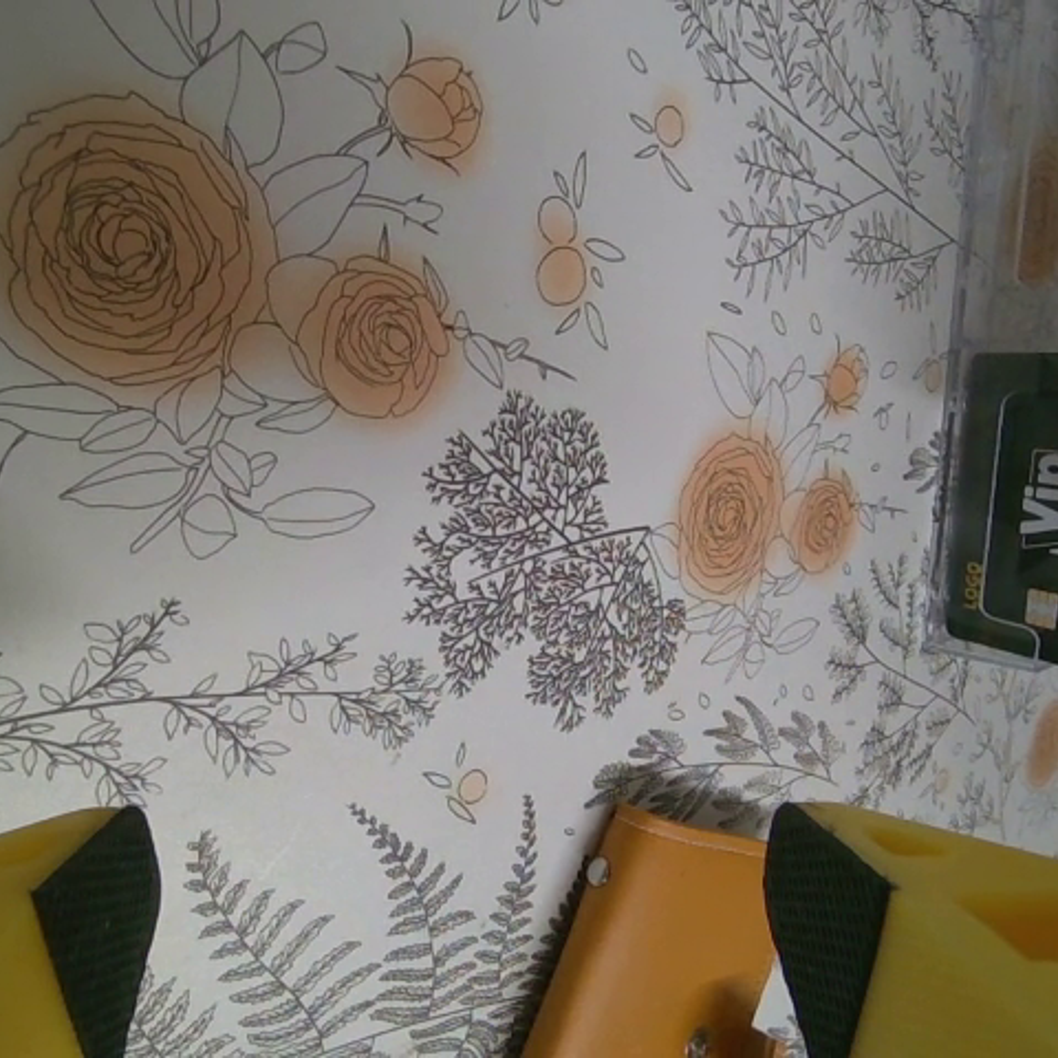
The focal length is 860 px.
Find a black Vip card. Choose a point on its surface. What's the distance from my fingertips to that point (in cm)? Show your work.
Where the fingertips would meet: pixel (460, 844), depth ≈ 9.4 cm
Black Vip card: pixel (1041, 585), depth ≈ 25.3 cm
Ahead = object depth − fingertip depth = 25.3 − 9.4 = 15.9 cm
Right of the fingertips ≈ 17.6 cm
Down from the fingertips ≈ -1.8 cm
Straight-line distance = √(ahead² + right² + down²) = √(15.9² + 17.6² + (-1.8)²) = 23.8 cm
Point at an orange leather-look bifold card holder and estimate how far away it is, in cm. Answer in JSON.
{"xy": [668, 953], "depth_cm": 20.0}
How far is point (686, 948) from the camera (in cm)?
20.3
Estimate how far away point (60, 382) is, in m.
0.117
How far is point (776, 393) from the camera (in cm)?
21.0
